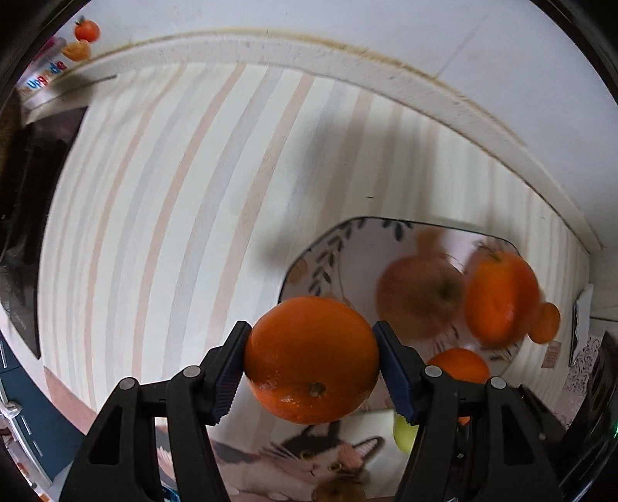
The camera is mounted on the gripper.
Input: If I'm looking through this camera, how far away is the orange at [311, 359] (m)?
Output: 0.084 m
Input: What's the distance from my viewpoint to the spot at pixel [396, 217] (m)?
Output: 0.199 m
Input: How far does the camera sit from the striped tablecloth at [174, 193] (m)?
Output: 0.184 m
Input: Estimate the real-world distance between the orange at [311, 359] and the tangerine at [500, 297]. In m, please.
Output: 0.154 m
